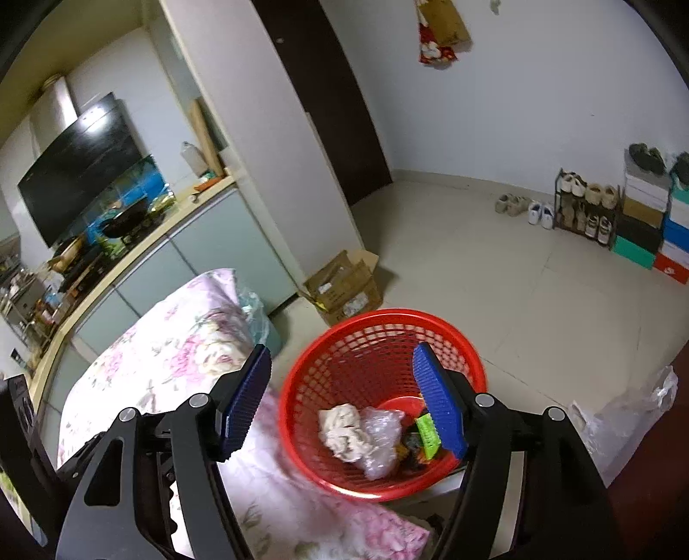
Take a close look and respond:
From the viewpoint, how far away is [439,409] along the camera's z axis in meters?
0.084

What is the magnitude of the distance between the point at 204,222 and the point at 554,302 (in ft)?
5.130

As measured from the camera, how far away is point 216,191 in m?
1.030

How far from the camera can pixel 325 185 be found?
103.7 cm

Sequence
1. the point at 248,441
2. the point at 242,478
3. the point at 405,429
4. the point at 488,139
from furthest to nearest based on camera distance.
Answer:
the point at 488,139
the point at 405,429
the point at 248,441
the point at 242,478

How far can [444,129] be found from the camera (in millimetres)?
1581

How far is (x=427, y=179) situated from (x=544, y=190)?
1019 mm

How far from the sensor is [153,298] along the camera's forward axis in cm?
100.5

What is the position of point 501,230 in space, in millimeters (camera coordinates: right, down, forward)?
(910, -299, 1300)

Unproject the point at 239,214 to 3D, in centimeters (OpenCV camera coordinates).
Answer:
(-47.6, -31.8, 113.5)

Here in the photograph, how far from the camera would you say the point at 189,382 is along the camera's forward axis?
0.980ft

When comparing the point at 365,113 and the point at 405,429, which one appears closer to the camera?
the point at 405,429

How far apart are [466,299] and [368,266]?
0.459 meters

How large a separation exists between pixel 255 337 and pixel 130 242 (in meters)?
0.877

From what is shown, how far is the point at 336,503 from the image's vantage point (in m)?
0.176

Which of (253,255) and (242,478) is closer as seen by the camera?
(242,478)

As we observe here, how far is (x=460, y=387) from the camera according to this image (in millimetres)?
82
